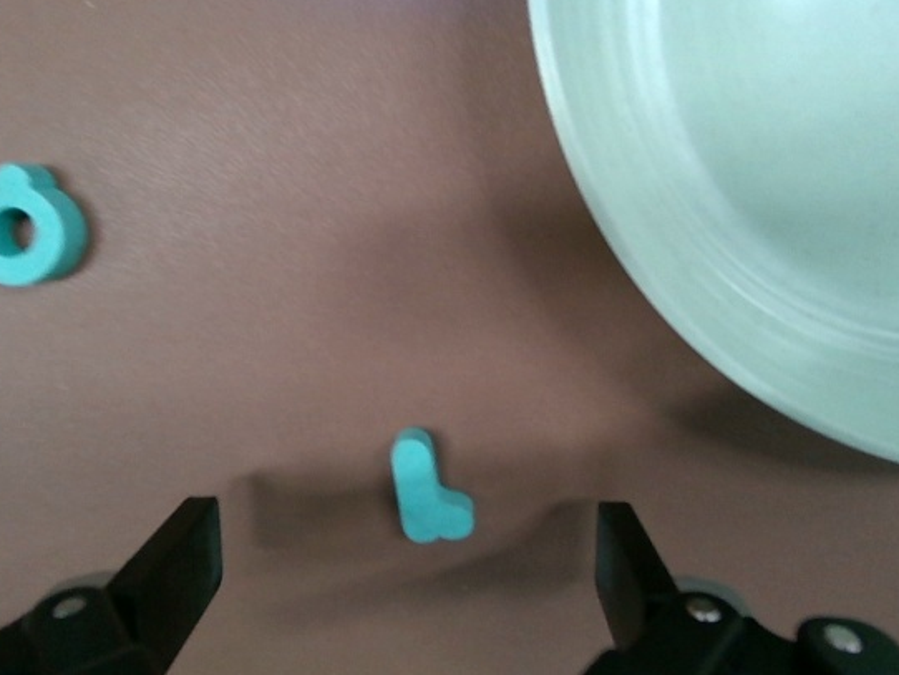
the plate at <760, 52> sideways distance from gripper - right by 7.5 cm
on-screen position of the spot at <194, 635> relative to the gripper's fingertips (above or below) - below
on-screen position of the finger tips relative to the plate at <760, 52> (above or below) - below
